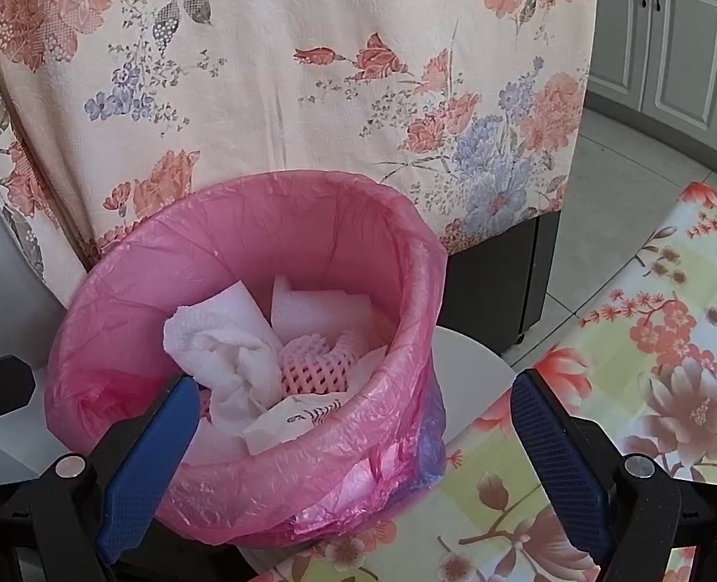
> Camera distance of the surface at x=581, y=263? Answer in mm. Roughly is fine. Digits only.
1087
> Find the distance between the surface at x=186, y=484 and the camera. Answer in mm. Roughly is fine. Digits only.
157
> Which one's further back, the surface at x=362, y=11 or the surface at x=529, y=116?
surface at x=529, y=116
